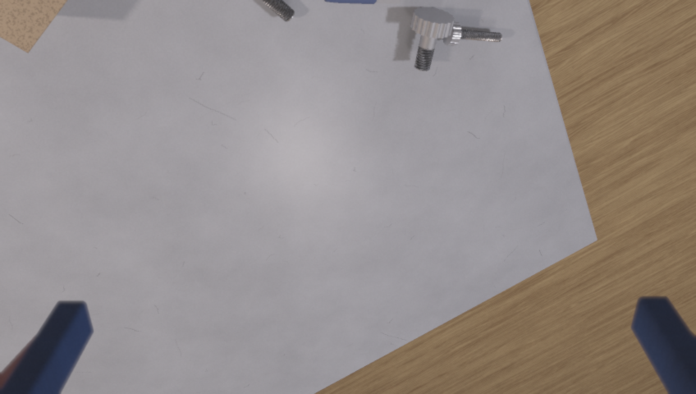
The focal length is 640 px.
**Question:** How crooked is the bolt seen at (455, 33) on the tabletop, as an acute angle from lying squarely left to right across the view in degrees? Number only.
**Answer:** 12

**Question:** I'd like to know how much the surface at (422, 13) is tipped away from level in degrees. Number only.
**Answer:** 90

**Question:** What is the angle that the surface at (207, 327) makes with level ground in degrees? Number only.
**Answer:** 0

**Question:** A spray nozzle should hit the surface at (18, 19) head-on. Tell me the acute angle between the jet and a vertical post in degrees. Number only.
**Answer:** 0

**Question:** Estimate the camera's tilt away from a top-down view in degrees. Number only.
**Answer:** 42

